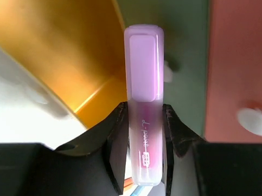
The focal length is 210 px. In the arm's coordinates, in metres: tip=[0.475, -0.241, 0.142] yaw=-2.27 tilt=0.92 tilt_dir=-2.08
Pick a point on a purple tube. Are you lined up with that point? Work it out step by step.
Purple tube: at (142, 88)
Spot straight below the gripper: (48, 49)
Error right in the picture ≈ -0.002 m
Error up in the picture ≈ 0.021 m (measured in the arm's xy plane; from this camera angle, the point appears below the landing spot)
Picture right, in the arm's axes = (cos(yaw), sin(yaw)) = (cos(-2.27), sin(-2.27)) = (-0.644, -0.765)
Picture up, in the arm's axes = (-sin(yaw), cos(yaw)) = (0.765, -0.644)
Move = error right · picture right + error up · picture up = -0.002 · (-0.644, -0.765) + 0.021 · (0.765, -0.644) = (0.017, -0.012) m
New position = tip + move = (0.475, -0.241) + (0.017, -0.012) = (0.492, -0.253) m
Length of the move = √(0.017² + (-0.012)²) = 0.021 m
Lined up (within 0.02 m)? 0.021 ≥ 0.02, so no
